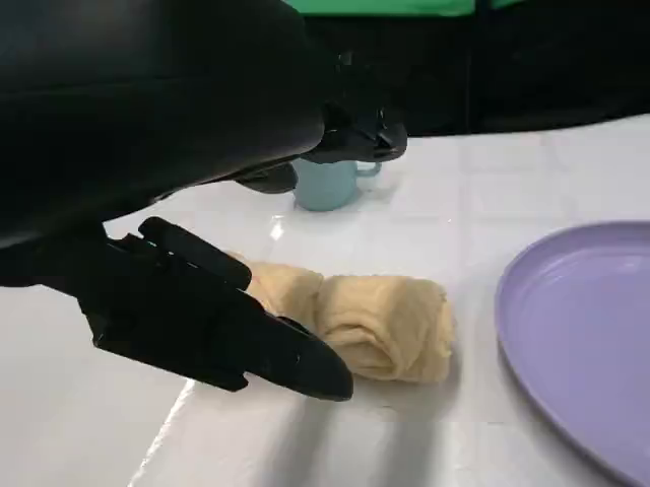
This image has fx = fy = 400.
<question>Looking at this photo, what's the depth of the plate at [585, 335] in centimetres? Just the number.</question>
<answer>24.2</answer>
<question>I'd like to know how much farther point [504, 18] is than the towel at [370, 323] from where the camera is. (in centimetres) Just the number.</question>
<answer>41.3</answer>
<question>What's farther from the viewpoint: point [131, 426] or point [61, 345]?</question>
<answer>point [61, 345]</answer>
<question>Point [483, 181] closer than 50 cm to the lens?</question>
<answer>Yes</answer>
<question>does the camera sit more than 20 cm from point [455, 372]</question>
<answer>Yes</answer>
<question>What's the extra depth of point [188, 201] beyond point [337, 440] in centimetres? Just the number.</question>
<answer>26.3</answer>
